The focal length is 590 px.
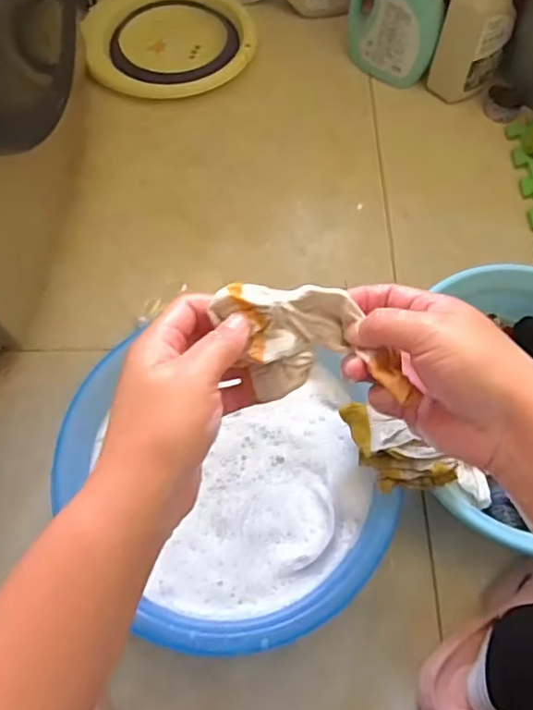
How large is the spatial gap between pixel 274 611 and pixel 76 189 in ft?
2.191

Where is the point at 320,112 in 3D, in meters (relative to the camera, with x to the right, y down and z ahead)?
(0.094, -0.427, 0.995)

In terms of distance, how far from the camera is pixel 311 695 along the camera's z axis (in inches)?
27.02

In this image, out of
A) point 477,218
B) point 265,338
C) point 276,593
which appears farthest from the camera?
point 477,218

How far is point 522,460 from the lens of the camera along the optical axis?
269 millimetres

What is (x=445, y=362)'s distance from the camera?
0.271 meters

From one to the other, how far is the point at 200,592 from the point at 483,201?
73.3cm

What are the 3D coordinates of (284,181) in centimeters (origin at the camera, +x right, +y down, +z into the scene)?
(2.9, -28.4, 93.9)

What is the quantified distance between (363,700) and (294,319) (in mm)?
552

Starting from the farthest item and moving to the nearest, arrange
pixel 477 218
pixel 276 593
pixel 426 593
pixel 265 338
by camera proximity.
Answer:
pixel 477 218, pixel 426 593, pixel 276 593, pixel 265 338

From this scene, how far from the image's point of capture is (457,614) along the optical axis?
0.705m

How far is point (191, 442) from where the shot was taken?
0.270m

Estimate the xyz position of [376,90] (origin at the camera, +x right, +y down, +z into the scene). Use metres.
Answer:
(0.204, -0.492, 1.044)

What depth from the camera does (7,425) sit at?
2.567ft

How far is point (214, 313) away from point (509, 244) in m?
0.754

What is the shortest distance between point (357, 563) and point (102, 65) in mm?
918

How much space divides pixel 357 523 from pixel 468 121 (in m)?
0.755

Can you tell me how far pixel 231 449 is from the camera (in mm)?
703

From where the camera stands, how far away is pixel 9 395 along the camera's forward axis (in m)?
0.788

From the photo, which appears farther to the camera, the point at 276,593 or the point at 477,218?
the point at 477,218

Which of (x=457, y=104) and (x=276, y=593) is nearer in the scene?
(x=276, y=593)

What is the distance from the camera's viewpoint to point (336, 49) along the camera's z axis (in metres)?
1.065

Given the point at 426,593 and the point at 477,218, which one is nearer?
the point at 426,593
